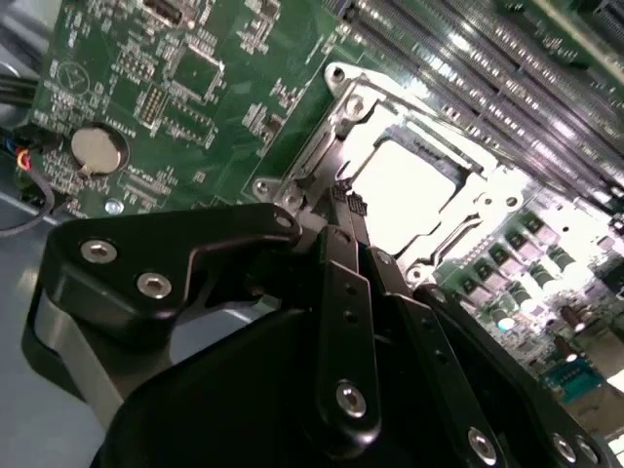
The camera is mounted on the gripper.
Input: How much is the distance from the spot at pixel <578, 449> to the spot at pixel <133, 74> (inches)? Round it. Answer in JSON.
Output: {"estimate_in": 7}
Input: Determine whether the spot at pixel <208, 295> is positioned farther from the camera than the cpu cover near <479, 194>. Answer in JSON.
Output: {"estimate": false}
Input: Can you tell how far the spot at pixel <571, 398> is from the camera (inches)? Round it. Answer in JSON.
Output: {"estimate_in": 8}
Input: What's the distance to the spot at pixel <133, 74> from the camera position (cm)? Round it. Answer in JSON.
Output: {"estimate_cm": 15}
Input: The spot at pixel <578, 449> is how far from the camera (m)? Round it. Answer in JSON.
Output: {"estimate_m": 0.08}
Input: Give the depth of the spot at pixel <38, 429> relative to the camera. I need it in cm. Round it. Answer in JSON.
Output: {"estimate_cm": 26}
